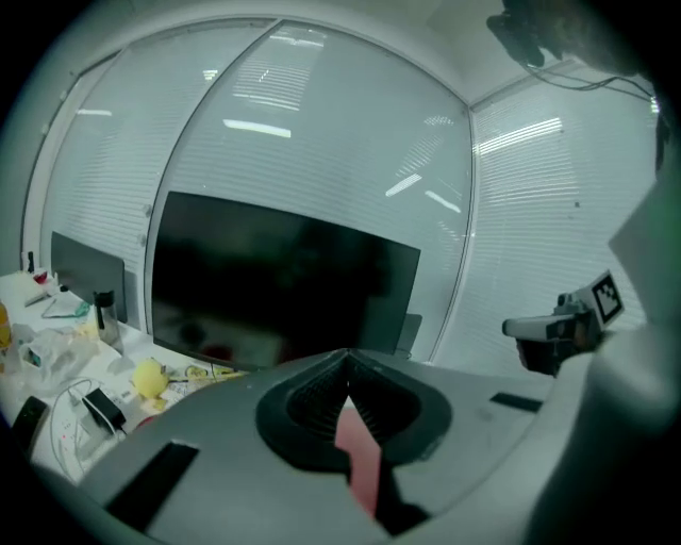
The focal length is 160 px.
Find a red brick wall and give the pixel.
Not in view.

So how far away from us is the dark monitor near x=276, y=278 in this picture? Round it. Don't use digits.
Twelve inches.

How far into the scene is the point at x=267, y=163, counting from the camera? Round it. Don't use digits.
Sixteen inches.

